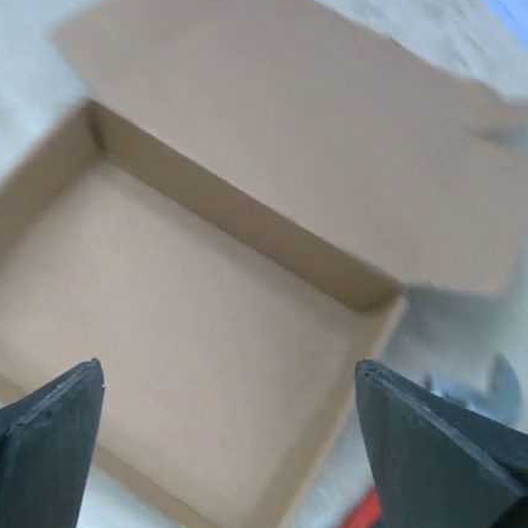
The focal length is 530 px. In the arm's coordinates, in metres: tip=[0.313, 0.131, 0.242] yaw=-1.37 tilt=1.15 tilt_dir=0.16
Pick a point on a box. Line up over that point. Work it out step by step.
Box: at (274, 180)
Spot straight below the gripper: (200, 409)
Gap right in the image ≈ 0.047 m
Gap up in the image ≈ 0.150 m
Image right, in the arm's axes = (cos(yaw), sin(yaw)) = (cos(-1.37), sin(-1.37)) = (0.199, -0.980)
Image up, in the arm's axes = (-sin(yaw), cos(yaw)) = (0.980, 0.199)
Move = gap right * image right + gap up * image up = 0.047 * (0.199, -0.980) + 0.150 * (0.980, 0.199) = (0.156, -0.016) m
Goal = tip + move = (0.313, 0.131) + (0.156, -0.016) = (0.469, 0.115) m
Length of the move = sqrt(0.156^2 + (-0.016)^2) = 0.157 m
Lined up before the move (within 0.02 m)? 0.157 >= 0.02, so no
